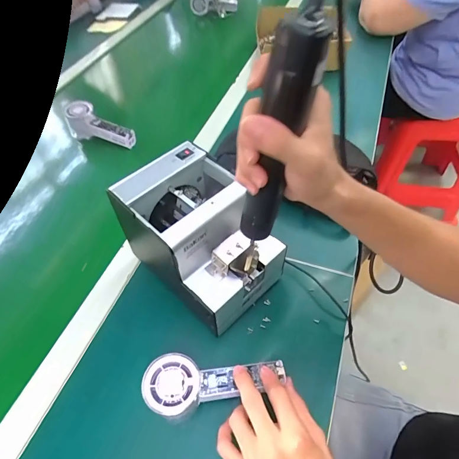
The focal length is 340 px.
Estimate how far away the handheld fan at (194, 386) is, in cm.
35.4
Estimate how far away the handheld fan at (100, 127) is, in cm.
67.9
